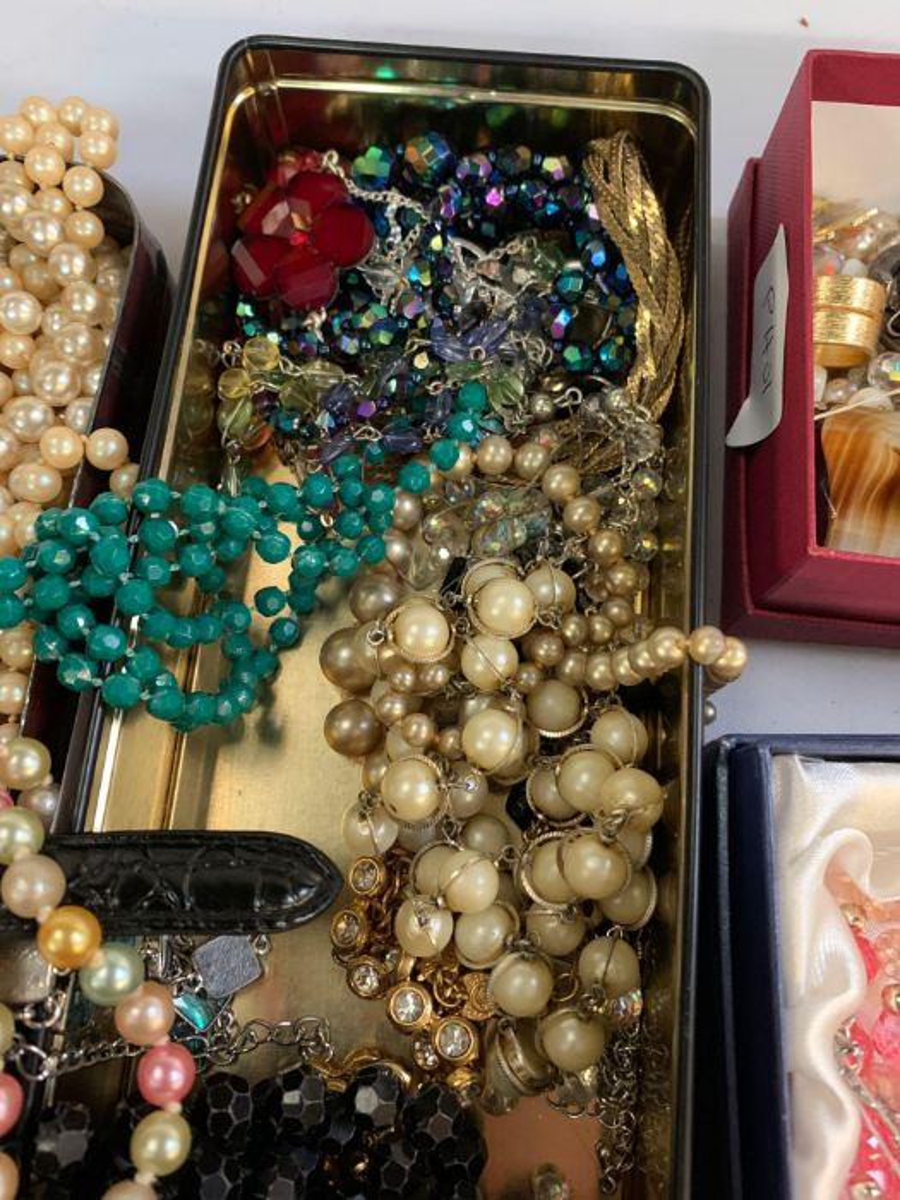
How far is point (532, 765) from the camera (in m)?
0.204
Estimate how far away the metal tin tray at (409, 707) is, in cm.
22.6
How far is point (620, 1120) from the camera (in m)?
0.193
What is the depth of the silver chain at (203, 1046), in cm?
20.3
